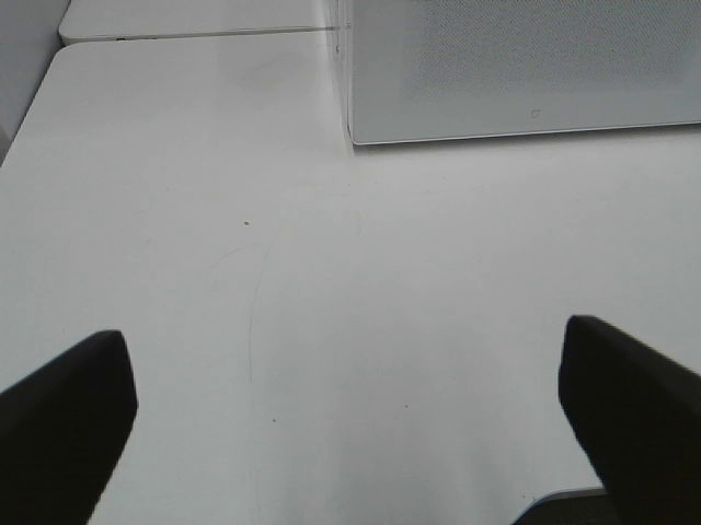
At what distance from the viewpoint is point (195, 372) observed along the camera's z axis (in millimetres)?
399

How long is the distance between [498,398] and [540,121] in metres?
0.29

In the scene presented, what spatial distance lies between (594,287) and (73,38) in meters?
0.68

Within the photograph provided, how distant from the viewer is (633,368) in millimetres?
95

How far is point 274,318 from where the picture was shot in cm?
42.8

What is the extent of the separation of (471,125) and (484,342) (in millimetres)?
228

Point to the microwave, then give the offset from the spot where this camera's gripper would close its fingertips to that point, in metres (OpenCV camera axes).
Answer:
(526, 67), offset (0.160, -0.186, 0.368)

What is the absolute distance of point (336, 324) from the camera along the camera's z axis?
42.3cm

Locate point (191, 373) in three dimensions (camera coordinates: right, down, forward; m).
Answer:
(-0.115, 0.099, 0.399)

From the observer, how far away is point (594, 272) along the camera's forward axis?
1.477 feet

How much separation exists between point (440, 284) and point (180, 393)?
0.712ft

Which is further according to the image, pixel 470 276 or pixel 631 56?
pixel 631 56

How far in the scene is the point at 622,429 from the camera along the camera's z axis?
3.91 inches

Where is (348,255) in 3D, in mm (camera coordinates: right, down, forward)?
(0, 15, 467)

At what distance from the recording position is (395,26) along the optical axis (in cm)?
44.7

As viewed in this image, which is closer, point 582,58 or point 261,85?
point 582,58

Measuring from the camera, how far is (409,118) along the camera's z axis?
519 millimetres
